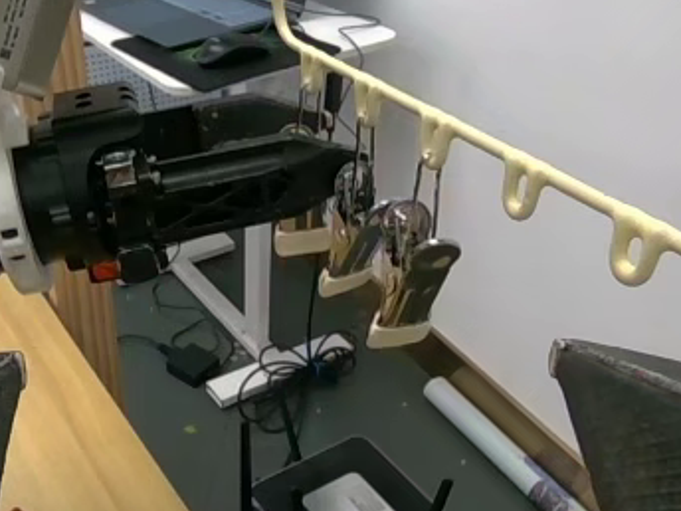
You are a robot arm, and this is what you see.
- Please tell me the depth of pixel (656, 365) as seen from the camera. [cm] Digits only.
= 9.6
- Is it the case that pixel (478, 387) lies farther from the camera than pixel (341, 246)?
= yes
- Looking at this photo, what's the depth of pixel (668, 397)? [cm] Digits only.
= 8.6
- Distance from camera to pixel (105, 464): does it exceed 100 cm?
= no
